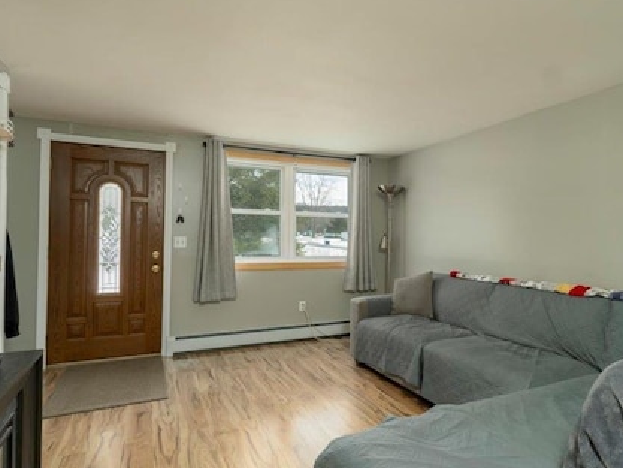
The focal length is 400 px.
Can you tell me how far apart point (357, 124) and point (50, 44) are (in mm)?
2161

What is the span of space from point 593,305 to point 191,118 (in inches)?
136

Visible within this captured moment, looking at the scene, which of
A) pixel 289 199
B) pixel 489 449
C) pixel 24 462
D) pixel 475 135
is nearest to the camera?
pixel 489 449

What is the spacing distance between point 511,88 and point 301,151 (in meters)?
2.58

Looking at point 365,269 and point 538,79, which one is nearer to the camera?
point 538,79

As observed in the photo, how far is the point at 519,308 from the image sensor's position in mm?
2721

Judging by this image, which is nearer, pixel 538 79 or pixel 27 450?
pixel 27 450

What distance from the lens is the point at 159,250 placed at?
425 cm

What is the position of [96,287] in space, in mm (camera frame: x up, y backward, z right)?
(-499, -4108, -1952)

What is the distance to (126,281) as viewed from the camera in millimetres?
4180

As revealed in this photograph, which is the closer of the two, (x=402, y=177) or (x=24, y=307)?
(x=24, y=307)

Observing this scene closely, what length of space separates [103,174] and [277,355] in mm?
2394

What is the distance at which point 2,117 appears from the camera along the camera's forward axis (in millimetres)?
2571

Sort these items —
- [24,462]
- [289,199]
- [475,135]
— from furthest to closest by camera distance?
[289,199], [475,135], [24,462]

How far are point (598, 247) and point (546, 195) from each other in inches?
23.0

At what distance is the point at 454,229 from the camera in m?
3.89

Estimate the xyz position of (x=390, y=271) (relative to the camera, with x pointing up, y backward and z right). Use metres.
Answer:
(-0.47, -4.96, 1.03)

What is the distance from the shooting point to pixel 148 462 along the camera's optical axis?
2323 millimetres

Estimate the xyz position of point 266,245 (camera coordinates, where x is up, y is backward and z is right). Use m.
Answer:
(-0.13, -4.71, -0.47)

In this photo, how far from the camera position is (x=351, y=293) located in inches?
193

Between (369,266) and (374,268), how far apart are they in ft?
0.46

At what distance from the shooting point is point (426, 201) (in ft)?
14.4

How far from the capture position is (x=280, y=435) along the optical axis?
2510 mm
